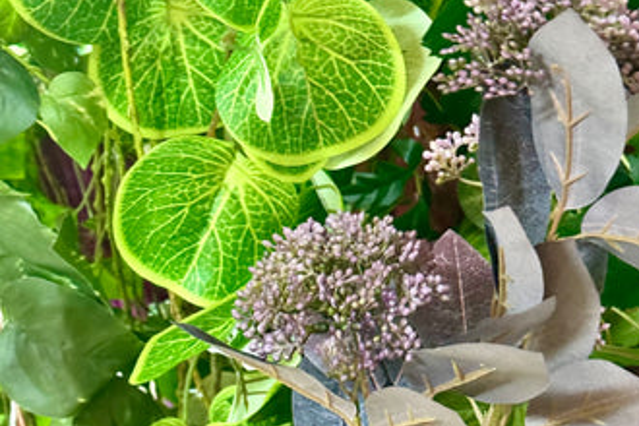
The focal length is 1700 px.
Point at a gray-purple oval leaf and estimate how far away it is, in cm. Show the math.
Location: (578, 109)
Opposite edges: (568, 10), (583, 206)
Size in the image = sqrt((583 - 568)**2 + (206 - 10)**2) = 197 px
True size ~ 7.2 cm
Distance from the camera = focal length * true size / size in the image = 1700 * 7.2 / 197 = 62.1 cm
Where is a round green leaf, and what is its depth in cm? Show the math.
Location: (318, 80)
Opposite edges: (239, 140), (388, 28)
Size in the image = sqrt((388 - 239)**2 + (140 - 28)**2) = 186 px
True size ~ 7.9 cm
Distance from the camera = focal length * true size / size in the image = 1700 * 7.9 / 186 = 72.2 cm
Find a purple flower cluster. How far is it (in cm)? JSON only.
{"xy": [523, 16], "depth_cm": 62.2}
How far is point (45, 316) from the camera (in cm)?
74.6
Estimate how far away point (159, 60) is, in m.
0.737
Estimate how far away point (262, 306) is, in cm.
59.9
